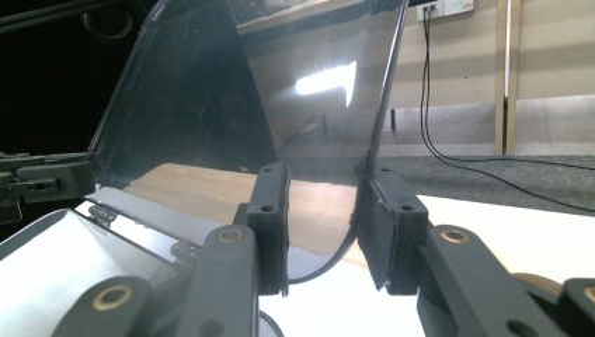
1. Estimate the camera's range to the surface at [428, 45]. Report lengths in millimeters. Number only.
1095
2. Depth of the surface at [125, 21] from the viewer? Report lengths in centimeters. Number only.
125.4
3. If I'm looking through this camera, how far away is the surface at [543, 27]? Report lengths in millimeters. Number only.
927
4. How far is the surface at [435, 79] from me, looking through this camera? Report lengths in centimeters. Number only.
115.6
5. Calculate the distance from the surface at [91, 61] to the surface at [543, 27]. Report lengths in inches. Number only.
62.1
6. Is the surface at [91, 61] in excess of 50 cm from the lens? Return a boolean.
true
